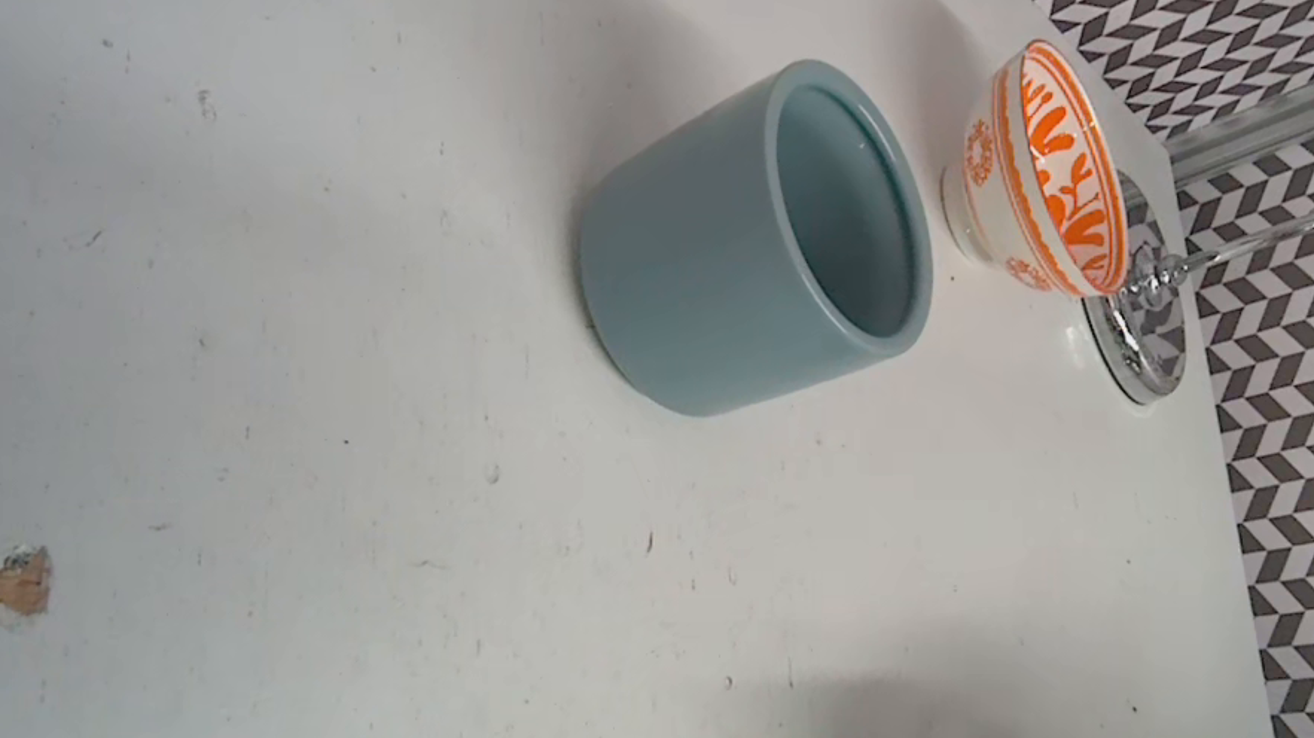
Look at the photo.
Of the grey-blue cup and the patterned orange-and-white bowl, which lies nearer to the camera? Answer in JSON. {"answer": "grey-blue cup"}
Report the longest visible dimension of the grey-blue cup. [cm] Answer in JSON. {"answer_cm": 10.1}
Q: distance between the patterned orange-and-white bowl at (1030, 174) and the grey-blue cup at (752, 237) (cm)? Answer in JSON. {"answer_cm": 22.6}
